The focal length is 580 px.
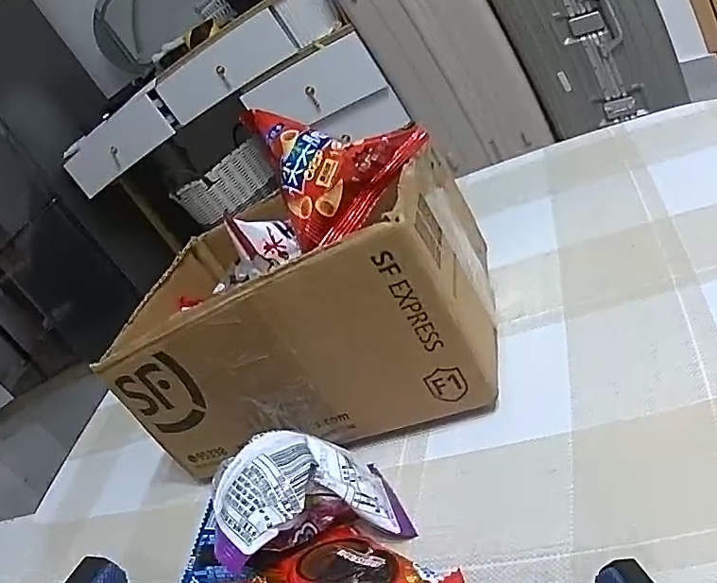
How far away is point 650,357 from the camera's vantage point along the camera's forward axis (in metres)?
0.24

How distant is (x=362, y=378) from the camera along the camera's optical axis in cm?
26.8

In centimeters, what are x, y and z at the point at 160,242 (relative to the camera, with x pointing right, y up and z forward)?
(-72.2, 19.9, 204.8)

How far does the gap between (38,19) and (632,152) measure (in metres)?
2.32

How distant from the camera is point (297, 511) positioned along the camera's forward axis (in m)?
0.22

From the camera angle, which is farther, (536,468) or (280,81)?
(280,81)

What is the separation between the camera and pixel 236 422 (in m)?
0.30

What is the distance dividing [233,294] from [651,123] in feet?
1.26

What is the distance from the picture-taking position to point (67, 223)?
188.5 cm

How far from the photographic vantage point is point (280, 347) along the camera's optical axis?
0.27 metres

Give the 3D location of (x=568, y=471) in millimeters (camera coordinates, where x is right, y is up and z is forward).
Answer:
(86, -71, 218)

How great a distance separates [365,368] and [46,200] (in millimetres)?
1969

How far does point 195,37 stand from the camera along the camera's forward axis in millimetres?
1490

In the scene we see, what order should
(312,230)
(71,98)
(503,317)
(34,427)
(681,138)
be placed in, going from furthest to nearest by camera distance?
(34,427)
(71,98)
(681,138)
(503,317)
(312,230)

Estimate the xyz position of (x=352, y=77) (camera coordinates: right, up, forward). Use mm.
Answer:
(-14, 546, 1399)

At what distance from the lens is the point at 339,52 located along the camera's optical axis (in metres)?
1.37

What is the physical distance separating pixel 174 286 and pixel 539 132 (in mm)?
1192

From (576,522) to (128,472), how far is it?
1.188 ft

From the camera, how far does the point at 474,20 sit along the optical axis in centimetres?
123.5

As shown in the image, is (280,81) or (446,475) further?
(280,81)

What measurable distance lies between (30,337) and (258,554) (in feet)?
8.79

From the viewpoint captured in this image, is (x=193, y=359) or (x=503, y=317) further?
(x=503, y=317)

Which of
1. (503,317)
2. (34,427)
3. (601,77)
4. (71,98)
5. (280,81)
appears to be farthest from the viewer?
(34,427)
